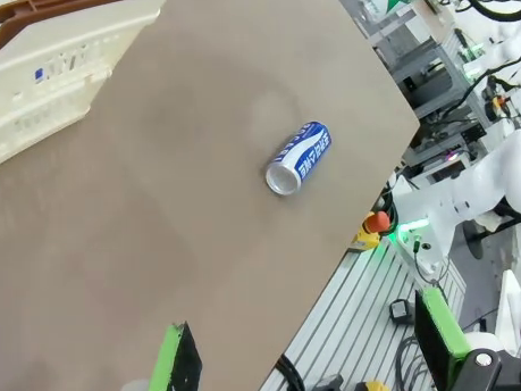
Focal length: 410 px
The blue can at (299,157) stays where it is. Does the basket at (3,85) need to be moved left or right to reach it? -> Right
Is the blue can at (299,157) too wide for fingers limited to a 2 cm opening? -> Yes
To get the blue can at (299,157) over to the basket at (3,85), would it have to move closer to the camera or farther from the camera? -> Closer
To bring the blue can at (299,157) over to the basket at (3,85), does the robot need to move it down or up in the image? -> Up
